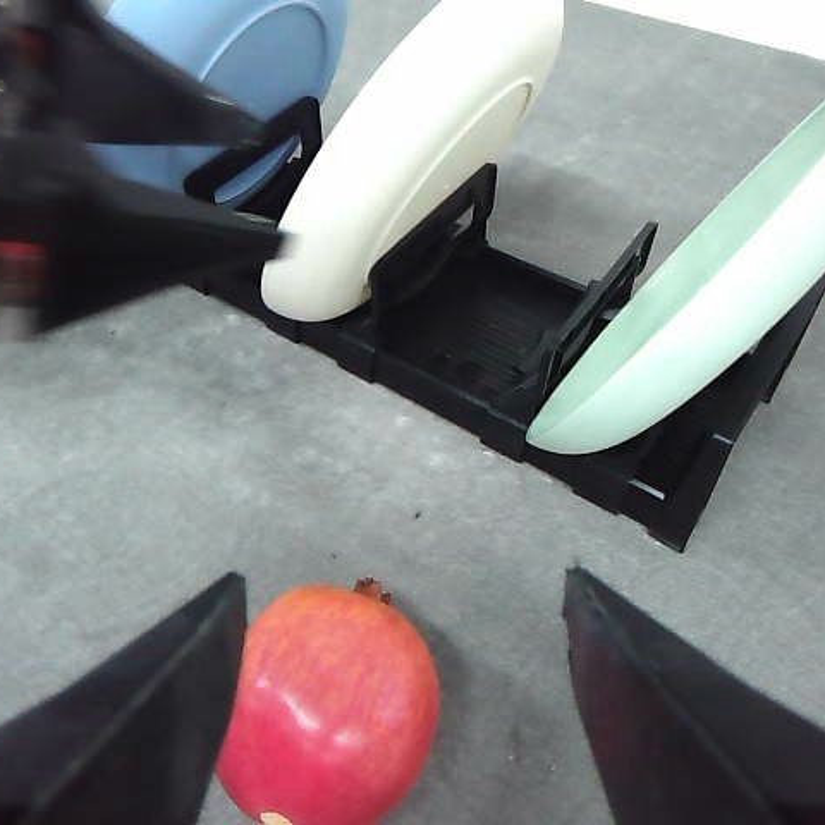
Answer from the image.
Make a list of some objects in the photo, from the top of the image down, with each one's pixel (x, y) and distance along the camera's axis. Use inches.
- blue plate: [267, 55], 15.6 in
- cream plate: [459, 86], 11.4 in
- red pomegranate: [334, 721], 9.4 in

